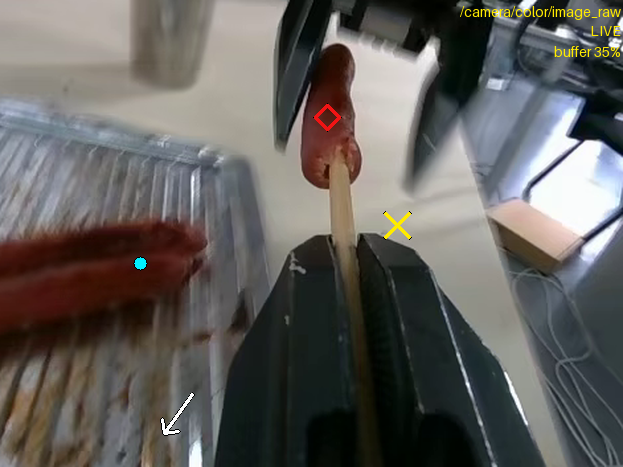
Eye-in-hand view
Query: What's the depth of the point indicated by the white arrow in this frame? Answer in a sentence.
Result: The point indicated by the white arrow lies at roughly 143 millimeters from the camera.
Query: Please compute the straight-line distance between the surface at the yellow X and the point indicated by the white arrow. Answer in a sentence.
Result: The estimated distance from the point indicated by the white arrow to the surface at the yellow X is 172 millimeters.
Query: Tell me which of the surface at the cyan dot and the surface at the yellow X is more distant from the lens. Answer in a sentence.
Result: Ranking the surface at the cyan dot and the surface at the yellow X by depth, the farther comes out as the surface at the yellow X.
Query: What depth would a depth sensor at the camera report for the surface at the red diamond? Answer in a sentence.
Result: Looking through the camera, the surface at the red diamond is about 149 millimeters away.
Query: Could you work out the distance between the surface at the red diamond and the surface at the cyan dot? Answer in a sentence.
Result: The segment joining the surface at the red diamond and the surface at the cyan dot has a length of 80 millimeters.
